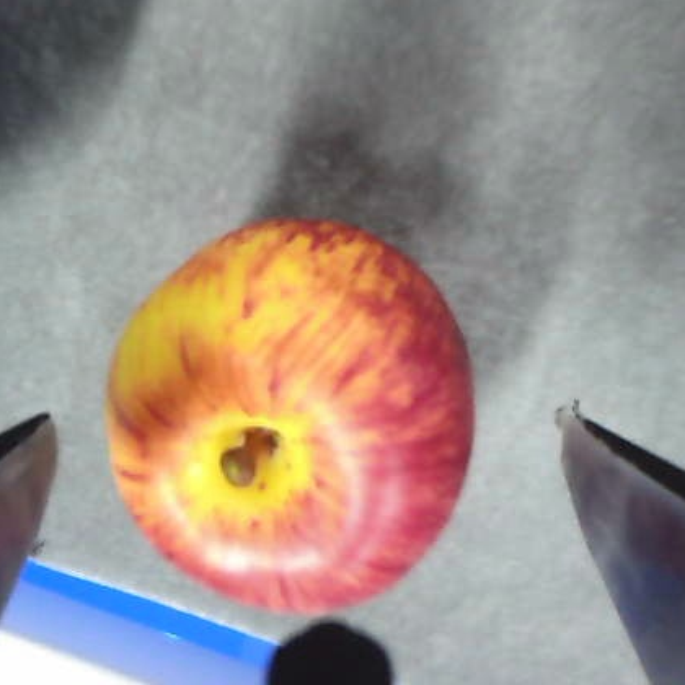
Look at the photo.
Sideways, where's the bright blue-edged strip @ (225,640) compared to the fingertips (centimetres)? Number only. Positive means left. 3
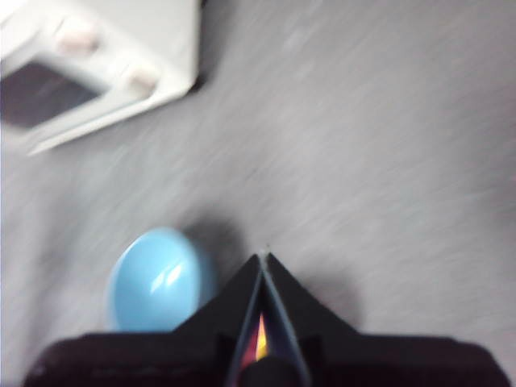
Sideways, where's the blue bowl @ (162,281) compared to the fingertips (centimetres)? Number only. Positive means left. 12
